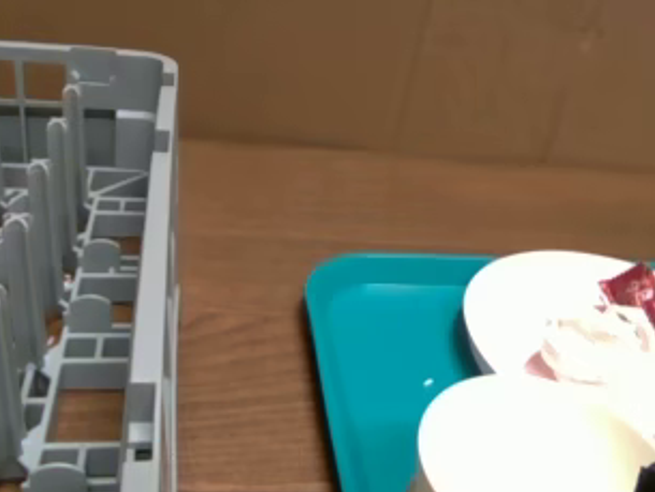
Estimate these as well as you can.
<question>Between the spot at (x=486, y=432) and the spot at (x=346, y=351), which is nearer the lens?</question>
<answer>The spot at (x=486, y=432).</answer>
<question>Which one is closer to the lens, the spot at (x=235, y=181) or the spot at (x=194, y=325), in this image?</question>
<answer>The spot at (x=194, y=325).</answer>
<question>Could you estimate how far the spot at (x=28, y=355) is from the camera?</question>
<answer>30.9cm.</answer>
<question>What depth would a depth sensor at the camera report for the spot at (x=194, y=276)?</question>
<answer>42.5cm.</answer>
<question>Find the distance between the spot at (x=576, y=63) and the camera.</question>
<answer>60.6cm.</answer>
